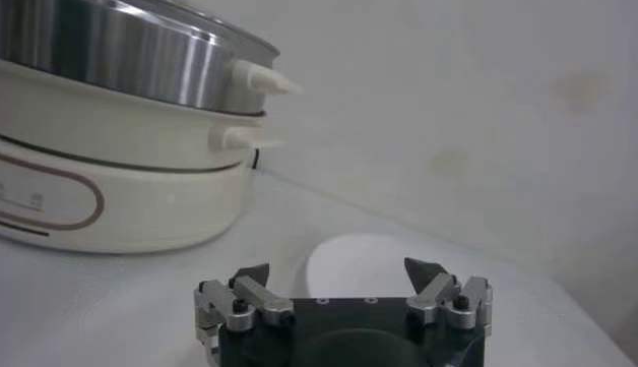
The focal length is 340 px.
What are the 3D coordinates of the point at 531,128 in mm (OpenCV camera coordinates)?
(371, -95, 575)

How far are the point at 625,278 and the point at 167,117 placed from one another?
0.77 meters

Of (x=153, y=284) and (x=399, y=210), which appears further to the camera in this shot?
(x=399, y=210)

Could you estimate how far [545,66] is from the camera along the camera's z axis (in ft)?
1.82

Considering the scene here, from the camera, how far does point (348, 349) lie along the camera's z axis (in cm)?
12.3

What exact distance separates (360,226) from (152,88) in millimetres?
396

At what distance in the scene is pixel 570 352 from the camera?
383 mm

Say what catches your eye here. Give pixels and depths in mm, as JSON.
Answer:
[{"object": "plate", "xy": [352, 266], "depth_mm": 404}]

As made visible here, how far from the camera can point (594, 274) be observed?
23.25 inches

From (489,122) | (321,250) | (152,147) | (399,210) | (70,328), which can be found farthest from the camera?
(399,210)

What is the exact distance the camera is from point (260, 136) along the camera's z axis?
346mm

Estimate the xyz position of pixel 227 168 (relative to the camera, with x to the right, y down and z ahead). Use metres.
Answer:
(-0.097, -0.016, 0.356)

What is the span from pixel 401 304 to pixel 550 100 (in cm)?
57.0

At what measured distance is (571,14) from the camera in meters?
0.53

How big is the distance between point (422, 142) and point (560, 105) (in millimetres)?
233

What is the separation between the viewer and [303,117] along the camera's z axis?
0.67 metres

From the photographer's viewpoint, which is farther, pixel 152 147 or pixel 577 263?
pixel 577 263

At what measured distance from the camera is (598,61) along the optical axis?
0.54 m
